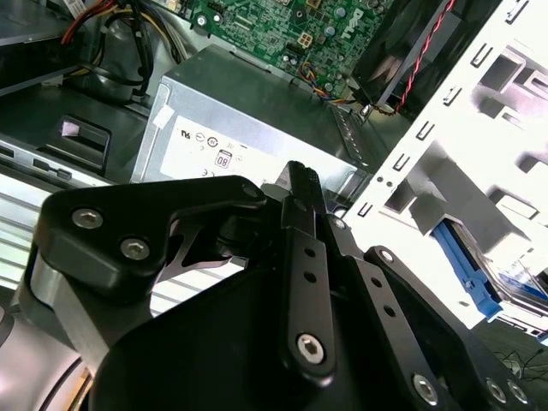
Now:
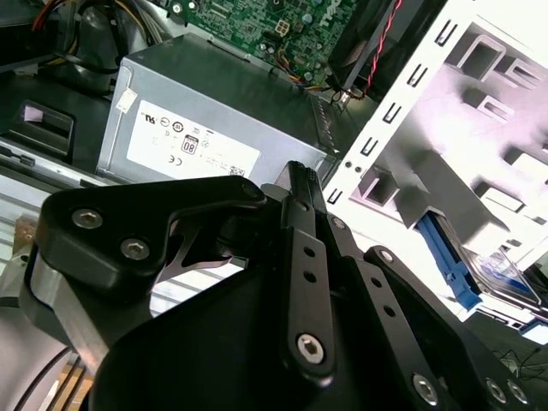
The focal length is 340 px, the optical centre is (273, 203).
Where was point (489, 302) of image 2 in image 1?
[509, 310]
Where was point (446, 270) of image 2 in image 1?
[464, 277]
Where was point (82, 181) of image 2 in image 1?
hidden
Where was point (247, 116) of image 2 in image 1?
[280, 132]
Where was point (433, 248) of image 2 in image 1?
[450, 256]
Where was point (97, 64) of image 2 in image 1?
[120, 75]
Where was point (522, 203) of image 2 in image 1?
[536, 210]
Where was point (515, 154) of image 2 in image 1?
[531, 162]
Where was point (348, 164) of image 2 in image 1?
[379, 179]
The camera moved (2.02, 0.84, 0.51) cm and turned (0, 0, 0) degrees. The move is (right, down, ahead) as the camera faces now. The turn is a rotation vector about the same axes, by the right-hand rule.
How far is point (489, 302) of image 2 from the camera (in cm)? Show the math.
In image 1: (509, 310)
Lens distortion: small
Without the rotation = (509, 310) rotated by (0, 0, 0) degrees = (509, 310)
Disparity in x = 509 - 489 = 20 px
Pixels from centre = 509 - 273 = 236 px
Depth = (focal length * move right - pixels from centre * move ahead) / disparity = (340 * 2.02 - 236 * 0.51) / 20 = (686.8 - 120.36) / 20 = 566.44 / 20 = 28.3 cm
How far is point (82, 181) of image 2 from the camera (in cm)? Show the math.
In image 1: hidden, so can't triangulate
Estimated depth: about 22.0 cm
